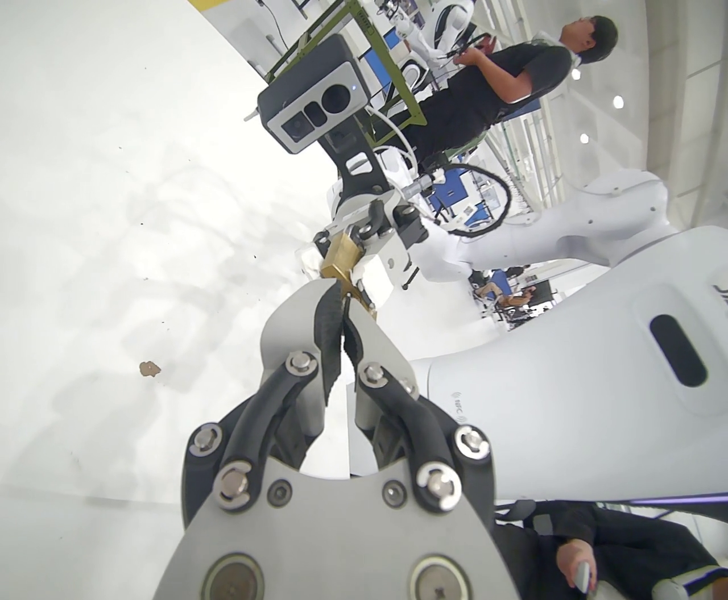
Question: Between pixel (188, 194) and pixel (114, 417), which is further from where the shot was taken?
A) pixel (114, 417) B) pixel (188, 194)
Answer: B

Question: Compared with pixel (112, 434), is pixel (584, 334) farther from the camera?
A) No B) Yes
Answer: B

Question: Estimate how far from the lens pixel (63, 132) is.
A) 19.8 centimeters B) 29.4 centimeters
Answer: A

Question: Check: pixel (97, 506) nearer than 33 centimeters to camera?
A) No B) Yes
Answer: B

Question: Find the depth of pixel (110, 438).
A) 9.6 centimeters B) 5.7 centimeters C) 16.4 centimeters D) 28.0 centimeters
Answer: C

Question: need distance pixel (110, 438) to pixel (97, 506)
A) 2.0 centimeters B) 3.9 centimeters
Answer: B

